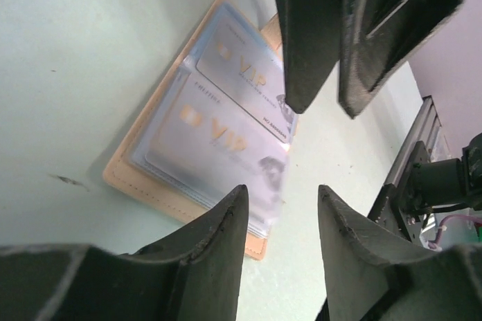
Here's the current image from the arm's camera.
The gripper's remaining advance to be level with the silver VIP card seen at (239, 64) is 10cm.
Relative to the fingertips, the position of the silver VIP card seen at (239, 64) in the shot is higher.
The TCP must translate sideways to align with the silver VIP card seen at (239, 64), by 3cm left.
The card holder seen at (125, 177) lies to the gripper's left.
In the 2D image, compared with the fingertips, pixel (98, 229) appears lower.
